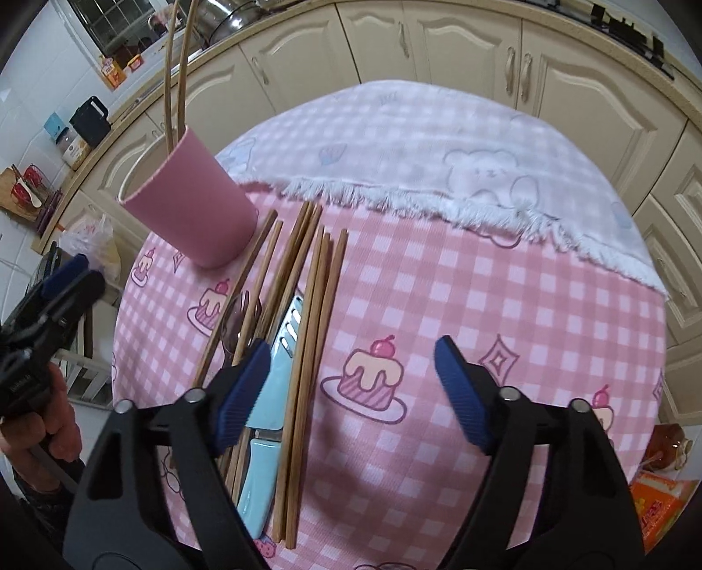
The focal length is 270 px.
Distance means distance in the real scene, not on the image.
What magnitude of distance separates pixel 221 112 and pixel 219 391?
44.56 inches

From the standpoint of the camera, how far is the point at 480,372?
0.276 feet

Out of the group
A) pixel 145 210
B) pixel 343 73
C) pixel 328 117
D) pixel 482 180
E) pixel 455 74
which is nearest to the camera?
pixel 145 210

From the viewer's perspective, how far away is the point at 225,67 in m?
0.72

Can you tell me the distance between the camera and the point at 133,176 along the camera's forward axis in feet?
0.54

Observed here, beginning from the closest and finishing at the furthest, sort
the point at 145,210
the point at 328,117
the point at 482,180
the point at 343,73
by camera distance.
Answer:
the point at 145,210
the point at 482,180
the point at 328,117
the point at 343,73

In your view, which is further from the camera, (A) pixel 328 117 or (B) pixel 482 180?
(A) pixel 328 117

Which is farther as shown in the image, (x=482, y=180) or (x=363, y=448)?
(x=482, y=180)

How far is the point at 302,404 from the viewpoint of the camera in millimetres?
151

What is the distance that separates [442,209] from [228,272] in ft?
0.60

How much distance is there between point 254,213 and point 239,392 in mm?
190

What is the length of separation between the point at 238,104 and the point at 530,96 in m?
1.02

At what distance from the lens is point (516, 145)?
0.643ft

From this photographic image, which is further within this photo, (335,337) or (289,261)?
(289,261)

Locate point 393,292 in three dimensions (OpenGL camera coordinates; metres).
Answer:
(0.026, -0.014, -0.174)

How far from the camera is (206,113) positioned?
0.82 meters

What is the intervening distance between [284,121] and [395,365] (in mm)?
318

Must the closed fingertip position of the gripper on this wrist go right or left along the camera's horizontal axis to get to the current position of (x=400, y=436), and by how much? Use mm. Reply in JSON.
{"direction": "right", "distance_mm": 26}

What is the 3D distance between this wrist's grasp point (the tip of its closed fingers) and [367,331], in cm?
3.9

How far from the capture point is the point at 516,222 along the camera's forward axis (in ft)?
0.53

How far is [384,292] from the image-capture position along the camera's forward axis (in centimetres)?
17.6

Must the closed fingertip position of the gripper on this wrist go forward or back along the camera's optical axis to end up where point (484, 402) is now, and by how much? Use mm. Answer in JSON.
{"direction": "back", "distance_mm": 60}

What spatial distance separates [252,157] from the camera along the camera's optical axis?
0.29 metres

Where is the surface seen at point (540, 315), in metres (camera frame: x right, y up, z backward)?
(0.118, -0.029, -0.139)

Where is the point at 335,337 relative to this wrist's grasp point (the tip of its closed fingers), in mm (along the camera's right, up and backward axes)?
(-13, -7, -42)

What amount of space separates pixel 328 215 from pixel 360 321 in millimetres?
93

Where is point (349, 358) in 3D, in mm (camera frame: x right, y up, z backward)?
(-2, -55, -163)
